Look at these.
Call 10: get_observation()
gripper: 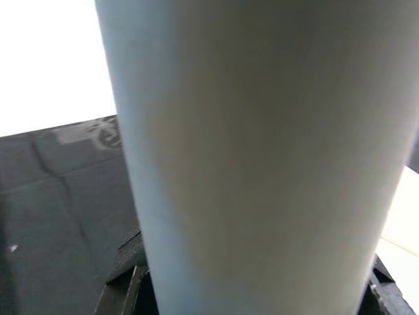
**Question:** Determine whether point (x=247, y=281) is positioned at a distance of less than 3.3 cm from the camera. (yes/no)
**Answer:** No

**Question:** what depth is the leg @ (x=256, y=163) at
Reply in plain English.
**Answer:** It's roughly 5 cm from the lens.

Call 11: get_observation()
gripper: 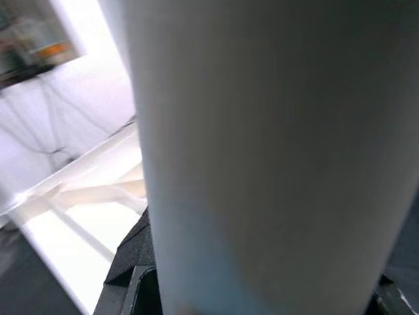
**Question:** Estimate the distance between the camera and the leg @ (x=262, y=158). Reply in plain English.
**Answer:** Roughly 5 cm from the viewpoint.

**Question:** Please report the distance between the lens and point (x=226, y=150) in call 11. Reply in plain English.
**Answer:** Approximately 5 cm.

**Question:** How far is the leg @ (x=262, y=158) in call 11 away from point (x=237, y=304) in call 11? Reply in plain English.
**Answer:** Roughly 4 cm in a straight line.

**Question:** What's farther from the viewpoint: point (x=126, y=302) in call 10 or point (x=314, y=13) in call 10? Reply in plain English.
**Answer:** Point (x=126, y=302) in call 10 lies farther out.

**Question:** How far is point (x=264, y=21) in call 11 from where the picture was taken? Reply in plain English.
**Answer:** 4 cm, roughly.

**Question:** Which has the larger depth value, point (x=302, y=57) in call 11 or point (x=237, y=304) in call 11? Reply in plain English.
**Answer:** Point (x=237, y=304) in call 11 is further.

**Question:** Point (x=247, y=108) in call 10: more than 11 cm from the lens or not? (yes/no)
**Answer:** No

